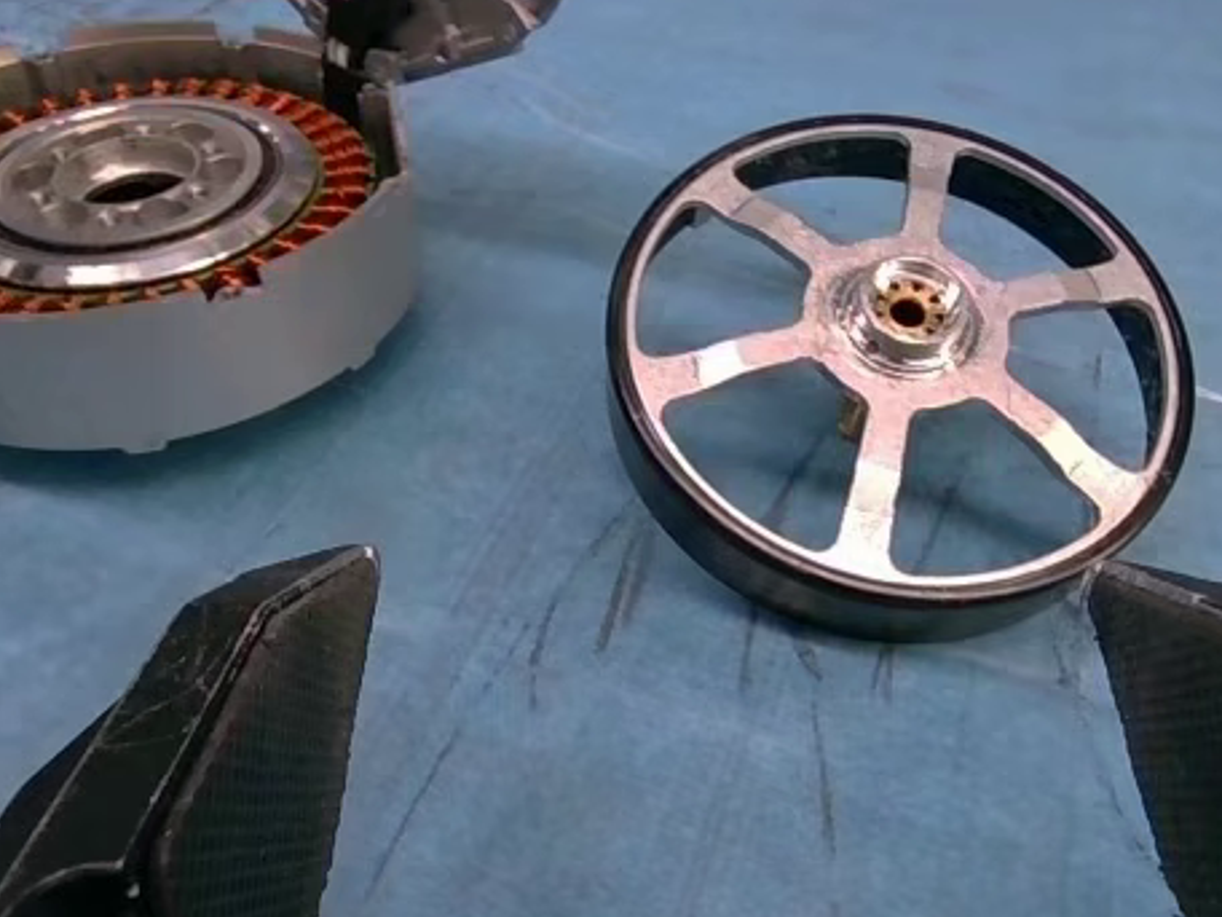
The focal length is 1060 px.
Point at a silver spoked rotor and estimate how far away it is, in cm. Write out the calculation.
Position in the image: (904, 320)
Edge pixels: (612, 378), (1191, 378)
Apparent size = 1191 - 612 = 579 px
Real size: about 8.4 cm
Distance from the camera = focal length * real size / apparent size = 1060 * 8.4 / 579 = 15.4 cm
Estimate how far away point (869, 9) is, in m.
0.301
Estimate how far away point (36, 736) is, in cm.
13.4
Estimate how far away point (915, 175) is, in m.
0.165
